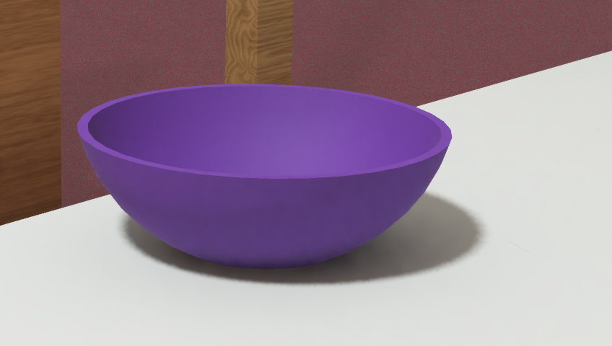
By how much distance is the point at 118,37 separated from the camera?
445.8cm

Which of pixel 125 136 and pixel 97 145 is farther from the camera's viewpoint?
pixel 125 136

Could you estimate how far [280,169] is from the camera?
549 mm

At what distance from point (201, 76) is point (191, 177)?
3615 millimetres

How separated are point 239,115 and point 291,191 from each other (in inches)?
3.95

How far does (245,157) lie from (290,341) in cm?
12.1

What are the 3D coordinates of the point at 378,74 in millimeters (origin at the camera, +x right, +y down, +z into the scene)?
(171, -232, 4131)

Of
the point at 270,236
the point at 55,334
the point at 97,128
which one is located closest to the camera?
the point at 55,334

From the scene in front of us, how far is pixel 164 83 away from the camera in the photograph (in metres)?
3.98

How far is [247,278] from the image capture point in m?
0.48

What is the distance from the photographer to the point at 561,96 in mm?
708

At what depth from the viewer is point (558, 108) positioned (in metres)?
0.69

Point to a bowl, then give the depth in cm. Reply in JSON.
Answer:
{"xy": [263, 145], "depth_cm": 55.3}

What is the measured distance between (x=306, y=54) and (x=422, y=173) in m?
3.85

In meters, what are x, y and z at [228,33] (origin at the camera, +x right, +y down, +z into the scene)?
(-0.135, -0.242, 3.038)

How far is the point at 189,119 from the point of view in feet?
1.80

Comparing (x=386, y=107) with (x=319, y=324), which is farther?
(x=386, y=107)

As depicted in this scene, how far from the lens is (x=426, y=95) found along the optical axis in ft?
12.93
